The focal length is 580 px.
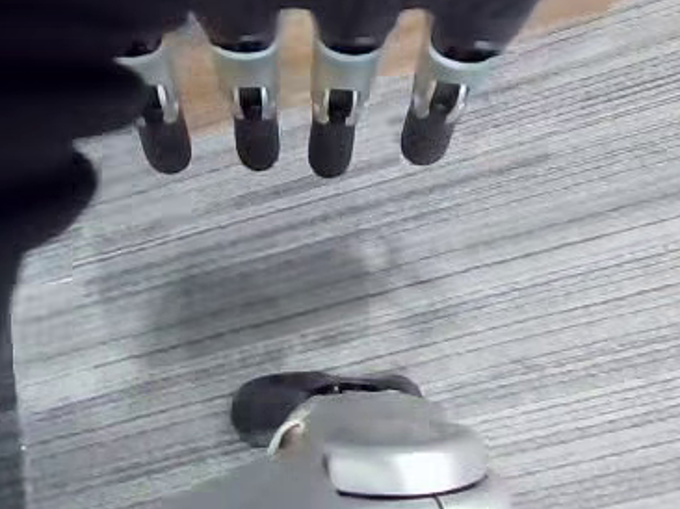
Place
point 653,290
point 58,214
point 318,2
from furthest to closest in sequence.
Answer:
point 653,290 > point 318,2 > point 58,214

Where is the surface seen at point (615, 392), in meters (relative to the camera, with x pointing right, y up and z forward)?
(0.242, -0.122, 0.558)

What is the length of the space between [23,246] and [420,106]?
0.118 meters

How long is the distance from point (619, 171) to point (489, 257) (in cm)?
14.4

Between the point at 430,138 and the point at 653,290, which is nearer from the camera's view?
the point at 430,138

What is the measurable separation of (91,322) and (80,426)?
10.8 centimetres

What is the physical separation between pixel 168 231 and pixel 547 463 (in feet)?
1.423

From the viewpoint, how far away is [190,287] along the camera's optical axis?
2.022 feet

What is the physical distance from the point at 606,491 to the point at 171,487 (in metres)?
0.401

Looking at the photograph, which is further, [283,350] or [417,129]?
[283,350]

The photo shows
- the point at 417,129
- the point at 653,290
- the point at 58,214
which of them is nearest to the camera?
the point at 58,214

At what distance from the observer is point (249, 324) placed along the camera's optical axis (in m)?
0.602

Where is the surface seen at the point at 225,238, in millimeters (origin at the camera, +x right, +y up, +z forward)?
(-123, 17, 620)

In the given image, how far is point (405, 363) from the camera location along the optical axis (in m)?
0.584

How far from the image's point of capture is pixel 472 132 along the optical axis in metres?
0.608

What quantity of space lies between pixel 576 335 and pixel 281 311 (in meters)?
0.278

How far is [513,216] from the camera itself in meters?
0.591

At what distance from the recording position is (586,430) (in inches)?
21.90

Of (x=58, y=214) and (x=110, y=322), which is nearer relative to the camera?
(x=58, y=214)

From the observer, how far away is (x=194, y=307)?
612mm

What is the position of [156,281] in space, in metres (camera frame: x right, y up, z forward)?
(-0.199, -0.030, 0.622)

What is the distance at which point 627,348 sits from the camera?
0.562 m

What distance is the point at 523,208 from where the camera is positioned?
59.0 centimetres
